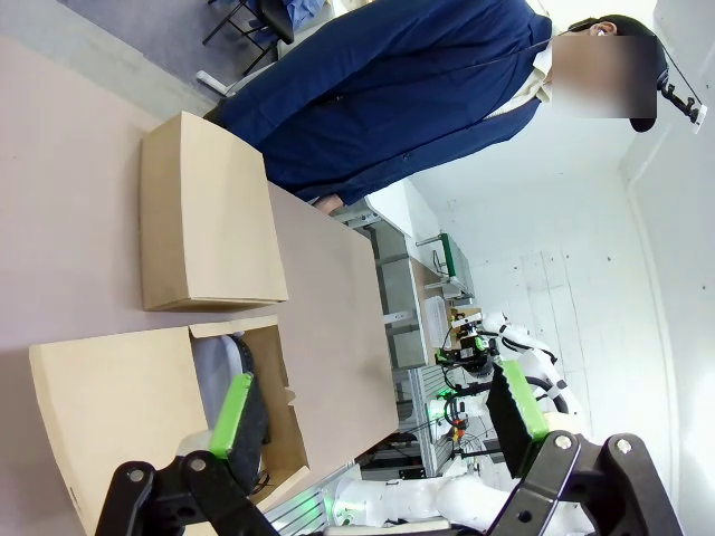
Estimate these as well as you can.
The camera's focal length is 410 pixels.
Of the two, the spot at pixel (x=505, y=280) and the spot at pixel (x=73, y=237), which one is farther back? Tell me briefly. The spot at pixel (x=505, y=280) lies farther out.
What's the z-distance of the spot at pixel (x=456, y=86) from the camera? Tell me briefly. 67.4 centimetres or so.
Is the spot at pixel (x=453, y=179) nearer to the camera than the spot at pixel (x=306, y=113), or the other way round? Tell me briefly. the spot at pixel (x=306, y=113)
Distance from the spot at pixel (x=306, y=113) to the spot at pixel (x=464, y=84)? Tell me briefly. My estimate is 30.8 centimetres.
I need to know which of the spot at pixel (x=364, y=440) and the spot at pixel (x=464, y=84) is farther from the camera. Tell me briefly. Probably the spot at pixel (x=364, y=440).
